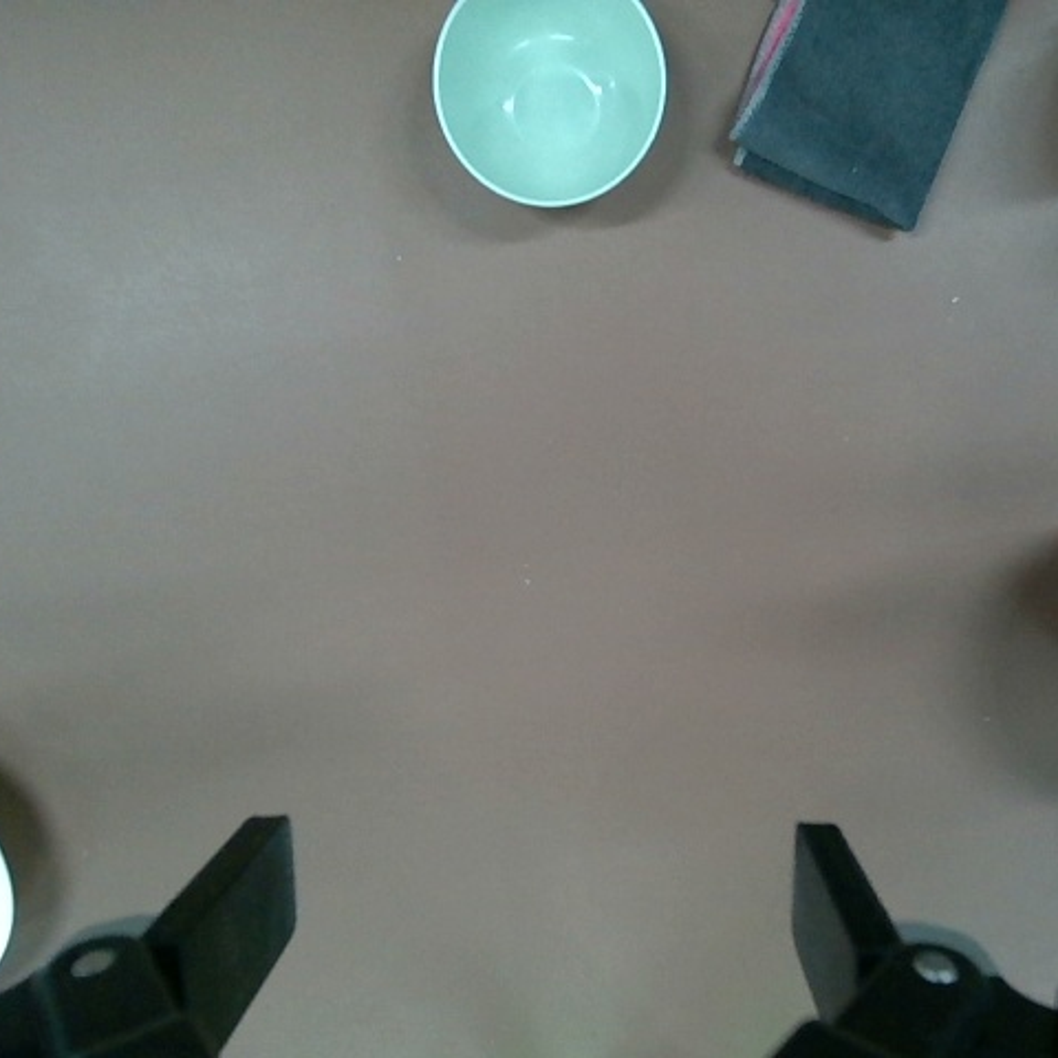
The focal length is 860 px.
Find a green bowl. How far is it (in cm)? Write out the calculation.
Pixel: (549, 87)
Edges: (435, 103), (664, 103)
Size in pixels = 664 - 435 = 229 px
Real size ≈ 12.0 cm
Depth = focal length * real size / size in pixels = 860 * 12.0 / 229 = 45.1 cm
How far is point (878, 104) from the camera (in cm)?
46.8
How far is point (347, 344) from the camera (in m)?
0.519
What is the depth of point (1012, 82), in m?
0.485
